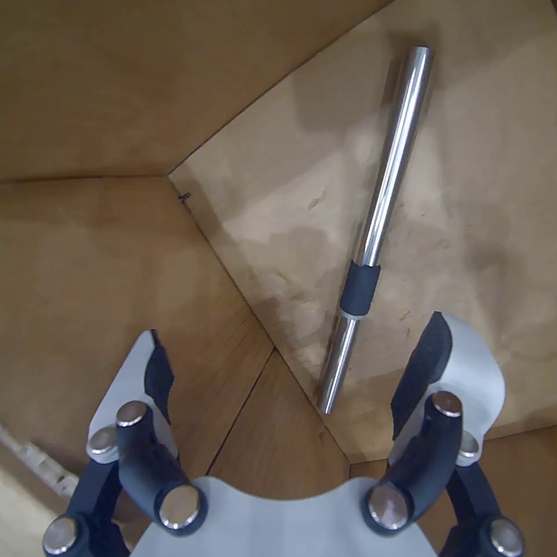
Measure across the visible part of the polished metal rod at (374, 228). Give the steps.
Actual size ≈ 24.0 cm
Edge pixels: (327, 413), (422, 47)
Size in the image = √((422 - 327)² + (413 - 47)²) = 378 px
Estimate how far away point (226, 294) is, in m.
0.20
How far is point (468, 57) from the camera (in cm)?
12.6
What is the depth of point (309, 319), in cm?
21.2
